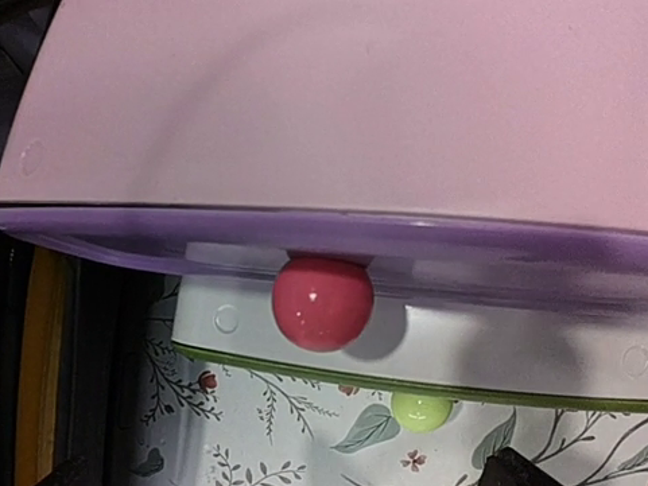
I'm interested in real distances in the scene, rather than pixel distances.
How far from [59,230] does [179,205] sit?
40 millimetres

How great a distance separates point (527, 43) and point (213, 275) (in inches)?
4.72

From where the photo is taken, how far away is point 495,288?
0.105 metres

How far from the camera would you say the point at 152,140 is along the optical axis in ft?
0.284

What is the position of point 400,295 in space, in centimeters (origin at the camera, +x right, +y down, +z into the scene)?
(2.3, 1.5, 13.5)

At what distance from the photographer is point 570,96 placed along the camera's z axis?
0.064 meters

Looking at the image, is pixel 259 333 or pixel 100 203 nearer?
pixel 100 203

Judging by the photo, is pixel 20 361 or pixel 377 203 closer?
pixel 377 203

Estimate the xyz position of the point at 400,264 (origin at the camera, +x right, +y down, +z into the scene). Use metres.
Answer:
(0.015, 0.004, 0.090)

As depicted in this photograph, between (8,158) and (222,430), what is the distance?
17.7 centimetres

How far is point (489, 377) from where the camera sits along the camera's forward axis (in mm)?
127

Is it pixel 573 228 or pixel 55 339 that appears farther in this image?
pixel 55 339

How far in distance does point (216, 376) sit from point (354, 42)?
199 mm

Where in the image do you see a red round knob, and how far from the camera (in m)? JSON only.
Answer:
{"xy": [322, 303], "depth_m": 0.098}

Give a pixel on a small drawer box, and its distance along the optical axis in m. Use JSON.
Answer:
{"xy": [391, 80], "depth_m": 0.074}

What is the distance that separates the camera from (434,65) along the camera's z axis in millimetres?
72

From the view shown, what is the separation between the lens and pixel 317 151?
75mm

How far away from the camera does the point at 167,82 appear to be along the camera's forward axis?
8.9cm

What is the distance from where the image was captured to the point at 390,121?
72mm
